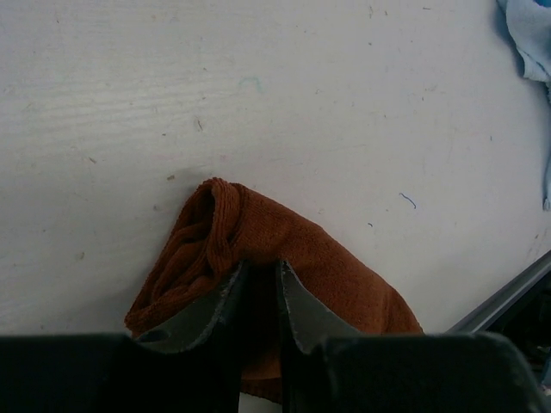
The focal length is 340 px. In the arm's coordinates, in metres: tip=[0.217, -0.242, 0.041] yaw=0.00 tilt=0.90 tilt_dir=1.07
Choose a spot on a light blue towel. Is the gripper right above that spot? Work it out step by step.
Light blue towel: pixel (529, 16)
Going straight down, the gripper lands at: (262, 264)
Gap right in the picture ~ 0.261 m
Gap up in the picture ~ 0.177 m
Picture right, in the arm's axes = (cos(yaw), sin(yaw)) = (cos(0.00), sin(0.00)) = (1.000, 0.000)
Picture up, in the arm's axes = (-sin(yaw), cos(yaw)) = (0.000, 1.000)
Move = gap right * picture right + gap up * picture up = 0.261 * (1.000, 0.000) + 0.177 * (0.000, 1.000) = (0.261, 0.177) m
Goal = tip + move = (0.217, -0.242) + (0.261, 0.177) = (0.478, -0.065) m
Length of the move = sqrt(0.261**2 + 0.177**2) = 0.315 m
Lined up (within 0.02 m)? 0.315 >= 0.02, so no
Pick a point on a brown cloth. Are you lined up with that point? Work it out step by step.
Brown cloth: pixel (228, 224)
Going straight down, the gripper lands at: (262, 264)
Gap right in the picture ~ -0.015 m
Gap up in the picture ~ 0.019 m
Picture right, in the arm's axes = (cos(yaw), sin(yaw)) = (cos(0.00), sin(0.00)) = (1.000, 0.000)
Picture up, in the arm's axes = (-sin(yaw), cos(yaw)) = (0.000, 1.000)
Move = gap right * picture right + gap up * picture up = -0.015 * (1.000, 0.000) + 0.019 * (0.000, 1.000) = (-0.015, 0.019) m
Goal = tip + move = (0.217, -0.242) + (-0.015, 0.019) = (0.202, -0.223) m
Length of the move = sqrt((-0.015)**2 + 0.019**2) = 0.024 m
Lined up (within 0.02 m)? 0.024 >= 0.02, so no
